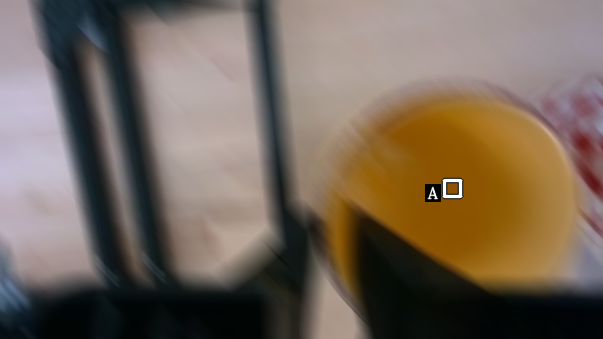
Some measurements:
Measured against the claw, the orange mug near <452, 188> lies right.
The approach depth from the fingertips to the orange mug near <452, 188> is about 4 centimetres.
